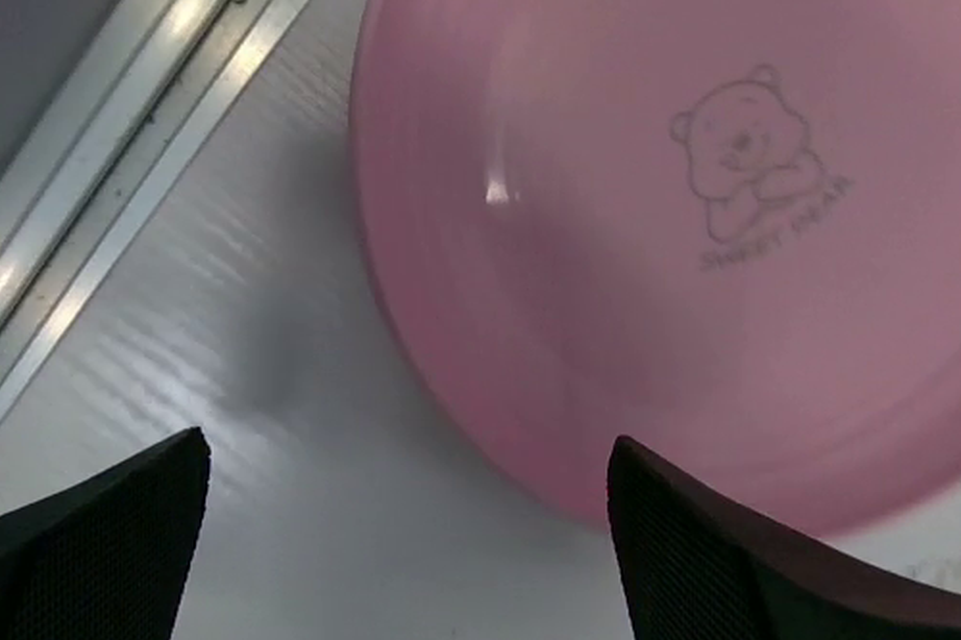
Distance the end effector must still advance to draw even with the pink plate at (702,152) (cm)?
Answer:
8.4 cm
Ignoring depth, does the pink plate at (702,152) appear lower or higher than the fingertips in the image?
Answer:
Higher
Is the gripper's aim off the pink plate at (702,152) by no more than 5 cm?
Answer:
Nope
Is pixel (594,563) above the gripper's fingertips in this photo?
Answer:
Nope
